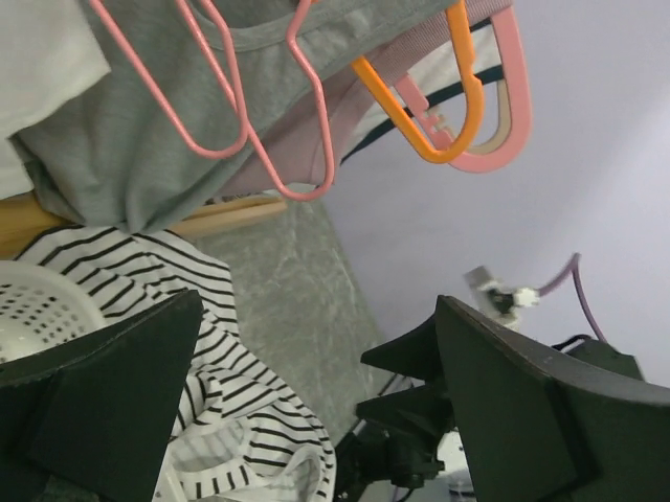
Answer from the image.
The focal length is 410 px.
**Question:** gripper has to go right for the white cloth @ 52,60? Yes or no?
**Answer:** No

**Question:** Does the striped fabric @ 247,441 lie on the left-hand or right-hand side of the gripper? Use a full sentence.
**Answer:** Horizontally, the striped fabric @ 247,441 is offset from the gripper to the left.

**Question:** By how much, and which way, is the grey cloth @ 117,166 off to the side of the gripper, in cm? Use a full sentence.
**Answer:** Centering the tool tip on the grey cloth @ 117,166 calls for a sideways translation of 19.4 cm left.

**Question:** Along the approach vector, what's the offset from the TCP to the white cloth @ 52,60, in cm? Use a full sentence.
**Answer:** Ignoring sideways offset, the white cloth @ 52,60 is ahead of the fingertips along the tool axis by 8.9 cm.

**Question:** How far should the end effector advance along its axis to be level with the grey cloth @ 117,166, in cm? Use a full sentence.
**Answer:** The remaining forward travel before the fingers are even with the grey cloth @ 117,166 is 21.4 cm.

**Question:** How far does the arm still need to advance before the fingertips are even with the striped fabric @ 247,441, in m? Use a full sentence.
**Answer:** The forward offset of the striped fabric @ 247,441 from the gripper's fingertips along the gripper's axis is 0.063 m.

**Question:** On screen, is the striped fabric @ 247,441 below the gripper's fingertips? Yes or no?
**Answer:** Yes.

